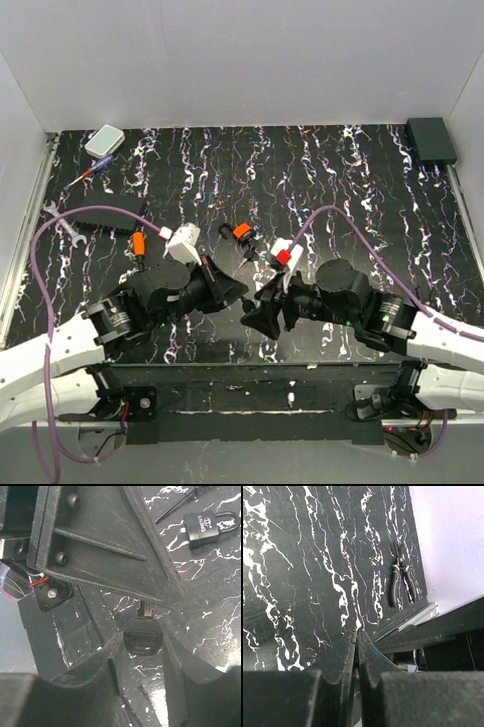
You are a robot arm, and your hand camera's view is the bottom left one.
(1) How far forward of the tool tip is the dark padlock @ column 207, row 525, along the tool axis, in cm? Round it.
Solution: 24 centimeters
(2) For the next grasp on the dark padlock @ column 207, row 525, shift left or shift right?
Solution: Right
